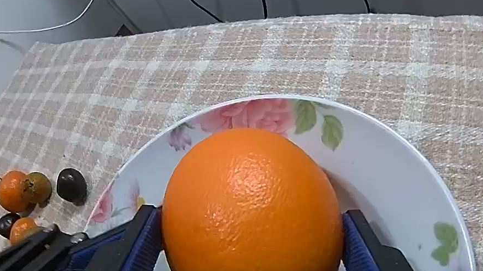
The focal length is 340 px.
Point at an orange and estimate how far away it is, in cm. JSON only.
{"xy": [251, 215], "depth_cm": 9.0}
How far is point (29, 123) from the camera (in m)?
0.311
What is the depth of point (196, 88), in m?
0.228
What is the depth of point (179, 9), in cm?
53.3
